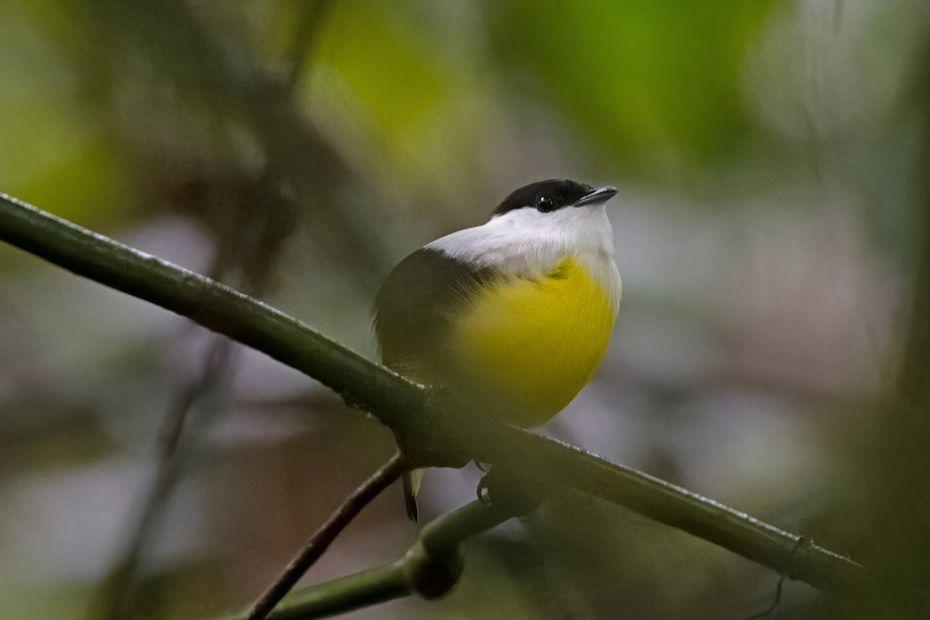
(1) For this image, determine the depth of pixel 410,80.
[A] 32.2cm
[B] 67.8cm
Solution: A
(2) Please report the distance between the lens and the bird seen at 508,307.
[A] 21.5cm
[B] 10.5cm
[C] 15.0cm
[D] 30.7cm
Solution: D
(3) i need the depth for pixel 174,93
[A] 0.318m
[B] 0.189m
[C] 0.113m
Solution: A
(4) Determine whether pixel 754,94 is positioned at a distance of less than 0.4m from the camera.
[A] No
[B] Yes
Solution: B
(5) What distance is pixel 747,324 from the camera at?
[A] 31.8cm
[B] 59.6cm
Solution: A
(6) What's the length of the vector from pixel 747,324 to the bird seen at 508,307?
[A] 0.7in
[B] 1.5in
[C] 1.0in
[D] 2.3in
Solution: D
